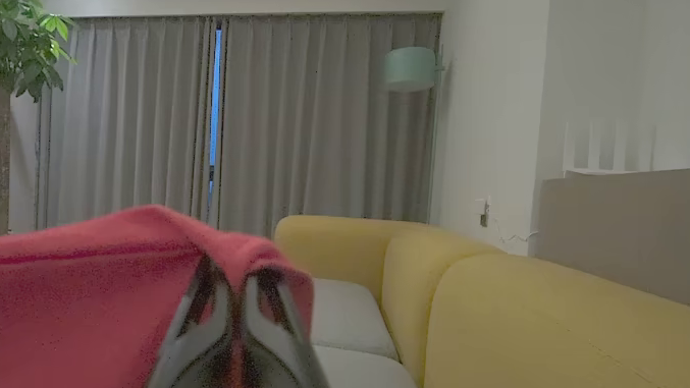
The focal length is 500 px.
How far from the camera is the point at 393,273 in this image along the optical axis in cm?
214.0

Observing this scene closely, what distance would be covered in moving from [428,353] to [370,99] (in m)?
2.39

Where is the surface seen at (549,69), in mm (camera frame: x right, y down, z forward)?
(586, -363, 1654)

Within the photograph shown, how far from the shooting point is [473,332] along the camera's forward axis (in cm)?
102.0

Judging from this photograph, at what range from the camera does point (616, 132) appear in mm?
1579

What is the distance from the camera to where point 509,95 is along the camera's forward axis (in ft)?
6.49

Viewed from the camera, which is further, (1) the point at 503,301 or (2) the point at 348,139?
(2) the point at 348,139

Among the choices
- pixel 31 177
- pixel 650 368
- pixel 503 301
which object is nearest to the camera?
pixel 650 368

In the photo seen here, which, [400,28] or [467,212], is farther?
[400,28]

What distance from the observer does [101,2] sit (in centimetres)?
348.5

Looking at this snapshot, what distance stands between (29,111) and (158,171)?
1103 millimetres

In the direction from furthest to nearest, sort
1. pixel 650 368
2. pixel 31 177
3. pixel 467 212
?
pixel 31 177, pixel 467 212, pixel 650 368

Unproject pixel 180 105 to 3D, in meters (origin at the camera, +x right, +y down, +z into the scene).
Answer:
(-1.181, -0.652, 3.532)

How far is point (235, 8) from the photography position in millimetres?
3486

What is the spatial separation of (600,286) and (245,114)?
2.97 m

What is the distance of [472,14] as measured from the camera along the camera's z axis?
2.72 m

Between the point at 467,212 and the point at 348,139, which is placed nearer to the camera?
the point at 467,212

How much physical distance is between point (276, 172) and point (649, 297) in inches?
114.57

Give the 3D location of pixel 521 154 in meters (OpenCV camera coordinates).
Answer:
(0.558, -0.126, 1.806)

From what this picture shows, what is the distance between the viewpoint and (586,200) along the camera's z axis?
1365 millimetres

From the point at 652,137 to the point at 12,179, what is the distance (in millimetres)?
3519

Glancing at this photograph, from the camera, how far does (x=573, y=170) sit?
157.7 cm

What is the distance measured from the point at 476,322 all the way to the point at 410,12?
2.88 metres
